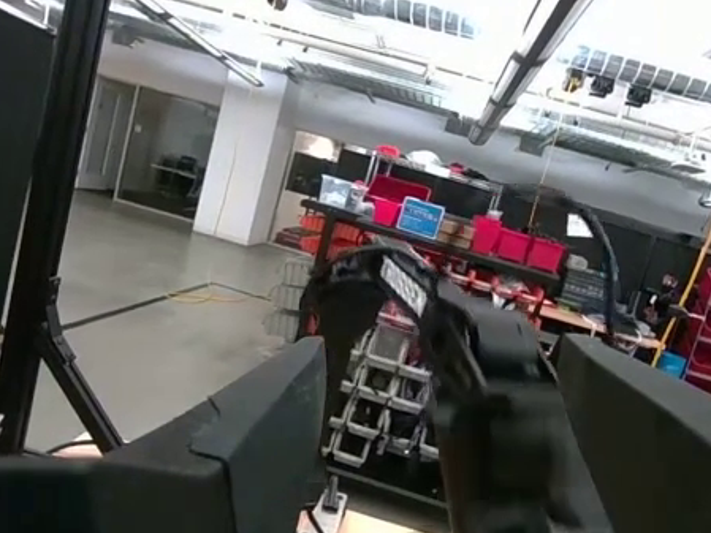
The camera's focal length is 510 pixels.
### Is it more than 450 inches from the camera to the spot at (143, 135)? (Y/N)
N

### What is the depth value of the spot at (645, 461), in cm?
About 7.2 centimetres.

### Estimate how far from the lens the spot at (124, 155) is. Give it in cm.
Maybe 615.0 centimetres.

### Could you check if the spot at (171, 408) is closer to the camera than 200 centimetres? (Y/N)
N

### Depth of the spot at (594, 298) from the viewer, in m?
Roughly 4.695 metres from the viewpoint.

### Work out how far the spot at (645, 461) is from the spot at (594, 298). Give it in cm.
~514.8 centimetres

